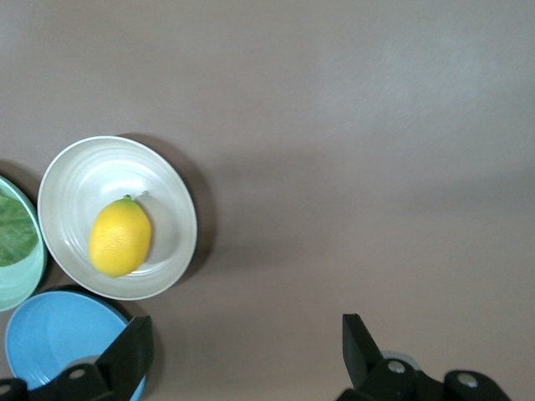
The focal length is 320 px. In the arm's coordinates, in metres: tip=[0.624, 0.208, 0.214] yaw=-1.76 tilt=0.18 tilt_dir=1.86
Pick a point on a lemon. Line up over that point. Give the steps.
Lemon: at (119, 237)
Spot straight below the gripper: (288, 216)
Offset right in the picture ≈ -0.172 m
Offset up in the picture ≈ -0.012 m
Picture right, in the arm's axes = (cos(yaw), sin(yaw)) = (cos(-1.76), sin(-1.76)) = (-0.188, -0.982)
Picture up, in the arm's axes = (-sin(yaw), cos(yaw)) = (0.982, -0.188)
Move = offset right * picture right + offset up * picture up = -0.172 * (-0.188, -0.982) + (-0.012) * (0.982, -0.188) = (0.021, 0.171) m
New position = tip + move = (0.624, 0.208) + (0.021, 0.171) = (0.645, 0.379) m
Length of the move = sqrt(0.021^2 + 0.171^2) = 0.172 m
Already lined up (within 0.02 m)? 0.172 >= 0.02, so no
